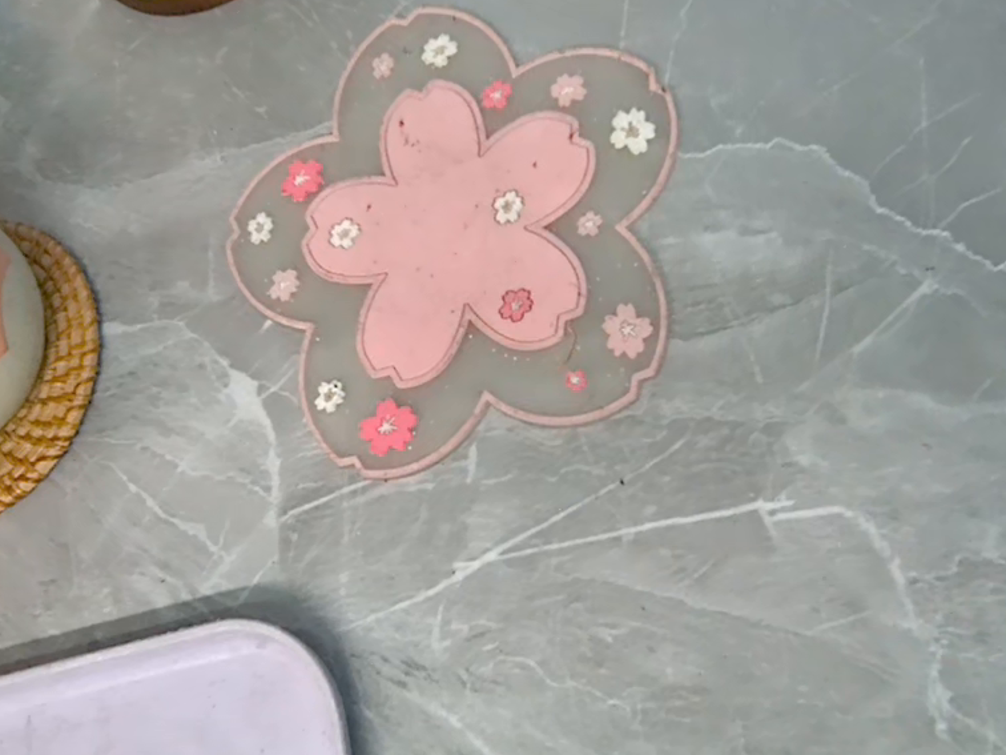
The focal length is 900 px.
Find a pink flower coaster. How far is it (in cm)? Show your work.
Position in the image: (435, 237)
Endpoints: (243, 291), (669, 168)
Size in the image = √((669 - 243)² + (291 - 168)²) = 443 px
True size ≈ 14.8 cm
Depth = focal length × true size / size in the image = 900 × 14.8 / 443 = 30.1 cm
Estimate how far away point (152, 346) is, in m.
0.32
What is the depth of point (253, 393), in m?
0.30
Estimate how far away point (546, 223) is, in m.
0.29
